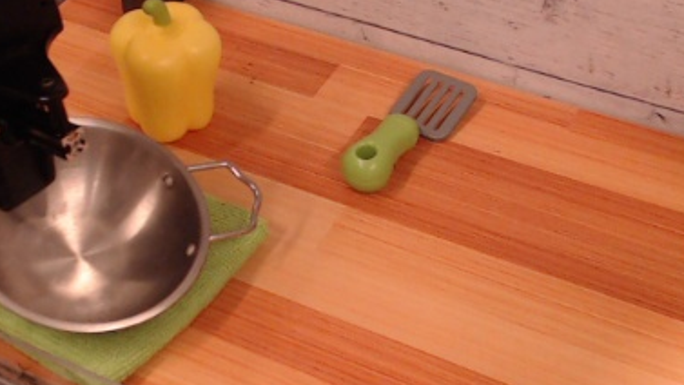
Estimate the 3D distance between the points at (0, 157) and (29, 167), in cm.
2.5
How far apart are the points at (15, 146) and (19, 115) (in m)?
0.016
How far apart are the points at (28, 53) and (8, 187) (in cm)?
5.5
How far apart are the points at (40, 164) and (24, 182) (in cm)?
1.0
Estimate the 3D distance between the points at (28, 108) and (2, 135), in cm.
1.4
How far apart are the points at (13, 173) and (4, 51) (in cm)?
5.2
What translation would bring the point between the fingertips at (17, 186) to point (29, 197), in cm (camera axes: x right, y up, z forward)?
0.7, -0.5, -0.7
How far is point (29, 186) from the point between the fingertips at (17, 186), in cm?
1.2
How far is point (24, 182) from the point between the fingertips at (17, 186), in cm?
1.4
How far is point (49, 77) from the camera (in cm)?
39.7
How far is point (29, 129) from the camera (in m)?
0.408
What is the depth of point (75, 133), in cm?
40.5
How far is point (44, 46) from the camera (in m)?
0.417
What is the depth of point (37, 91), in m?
0.390
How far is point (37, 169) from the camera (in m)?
0.448
